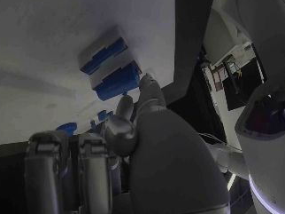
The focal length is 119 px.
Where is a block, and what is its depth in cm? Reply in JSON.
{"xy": [116, 81], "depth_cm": 14.9}
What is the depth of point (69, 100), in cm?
16.7
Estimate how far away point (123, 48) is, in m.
0.115
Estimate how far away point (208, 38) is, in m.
1.077
